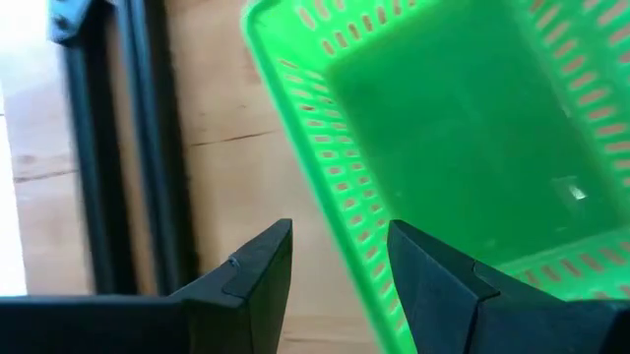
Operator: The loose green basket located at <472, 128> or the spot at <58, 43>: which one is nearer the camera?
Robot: The loose green basket located at <472, 128>.
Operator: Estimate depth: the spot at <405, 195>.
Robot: 15.8 centimeters.
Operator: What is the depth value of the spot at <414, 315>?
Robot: 8.5 centimeters.
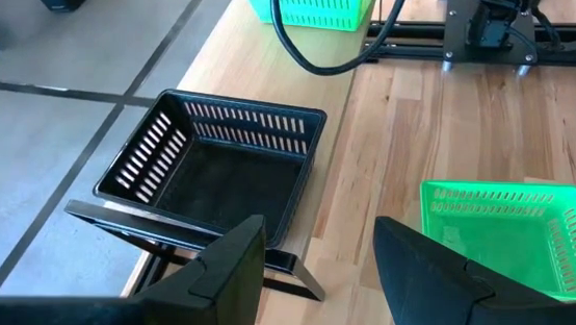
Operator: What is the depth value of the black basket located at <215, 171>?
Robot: 30.8 centimeters.
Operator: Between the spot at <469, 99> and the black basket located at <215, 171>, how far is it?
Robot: 38.5 centimeters.
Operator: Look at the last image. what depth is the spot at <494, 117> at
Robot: 45.7 centimeters.
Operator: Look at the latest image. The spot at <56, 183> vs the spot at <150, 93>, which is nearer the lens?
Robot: The spot at <56, 183>.
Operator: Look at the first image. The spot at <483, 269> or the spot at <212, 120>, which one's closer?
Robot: The spot at <483, 269>.
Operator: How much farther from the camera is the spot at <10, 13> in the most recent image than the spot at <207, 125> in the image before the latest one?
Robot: 291.7 centimeters.
